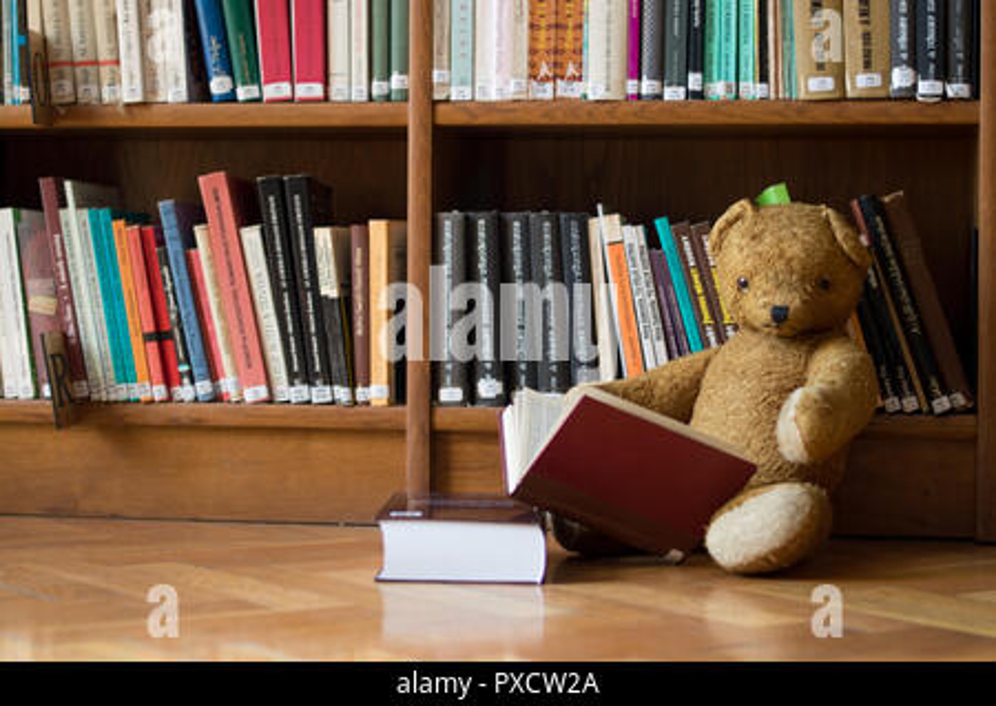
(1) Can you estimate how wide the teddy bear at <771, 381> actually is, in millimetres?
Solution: 297 millimetres.
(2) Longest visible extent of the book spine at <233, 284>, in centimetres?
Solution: 27.7 centimetres.
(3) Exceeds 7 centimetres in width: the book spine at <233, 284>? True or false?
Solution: False.
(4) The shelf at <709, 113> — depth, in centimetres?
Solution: 219.5 centimetres.
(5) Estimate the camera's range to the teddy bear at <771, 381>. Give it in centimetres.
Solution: 207.1 centimetres.
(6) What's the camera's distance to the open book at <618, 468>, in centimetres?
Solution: 192.3 centimetres.
